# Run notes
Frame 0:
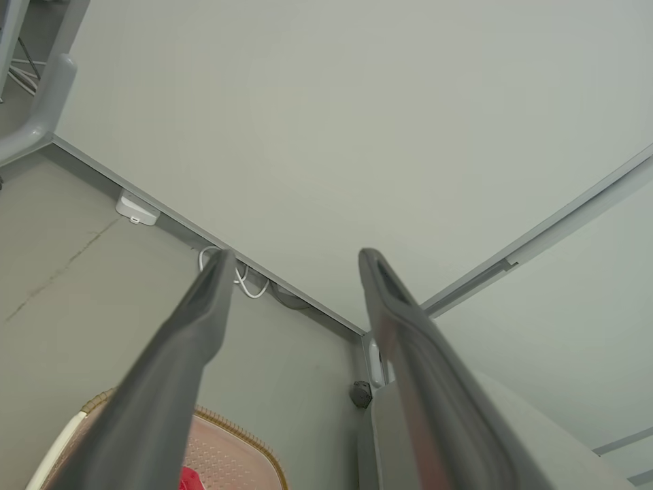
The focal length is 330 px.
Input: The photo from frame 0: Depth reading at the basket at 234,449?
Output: about 459 mm
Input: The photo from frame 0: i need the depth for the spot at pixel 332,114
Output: about 630 mm
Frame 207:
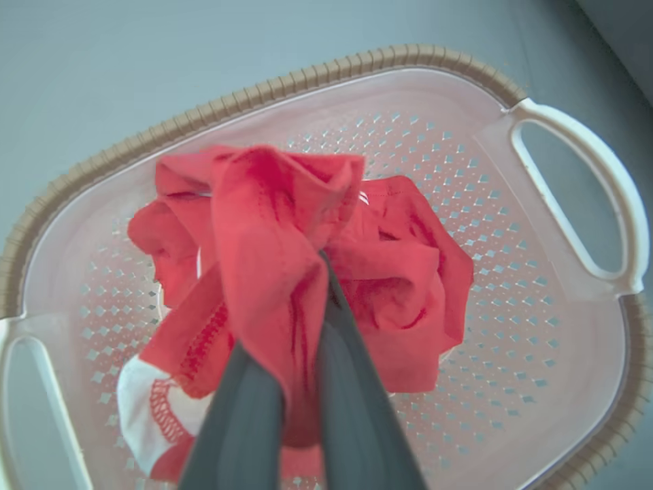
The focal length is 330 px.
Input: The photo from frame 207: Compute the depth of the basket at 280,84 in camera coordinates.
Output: about 173 mm
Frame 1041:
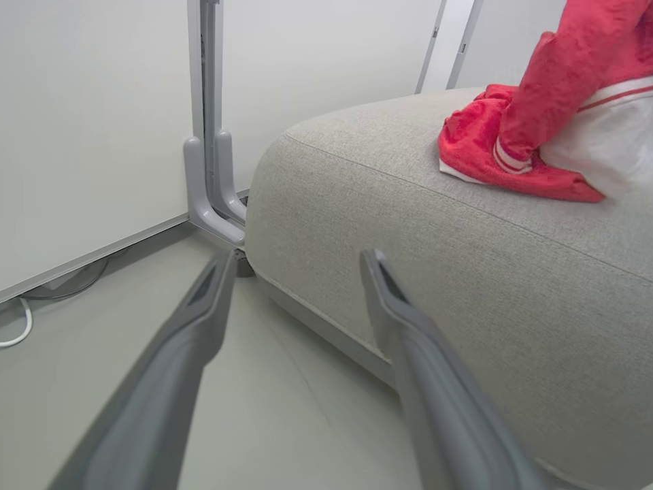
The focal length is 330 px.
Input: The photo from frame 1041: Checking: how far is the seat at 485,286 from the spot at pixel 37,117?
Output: about 580 mm
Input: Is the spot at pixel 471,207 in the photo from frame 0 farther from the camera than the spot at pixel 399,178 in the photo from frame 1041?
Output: yep
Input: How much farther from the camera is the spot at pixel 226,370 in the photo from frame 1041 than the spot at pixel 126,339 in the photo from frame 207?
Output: 297 mm
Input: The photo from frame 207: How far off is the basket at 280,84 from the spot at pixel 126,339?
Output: about 192 mm
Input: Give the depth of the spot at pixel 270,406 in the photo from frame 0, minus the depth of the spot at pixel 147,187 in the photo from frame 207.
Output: 507 mm
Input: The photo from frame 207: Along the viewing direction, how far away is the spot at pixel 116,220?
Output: about 192 mm
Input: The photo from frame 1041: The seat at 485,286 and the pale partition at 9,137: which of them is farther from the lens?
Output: the pale partition
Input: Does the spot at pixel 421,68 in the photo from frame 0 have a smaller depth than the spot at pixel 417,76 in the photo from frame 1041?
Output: yep
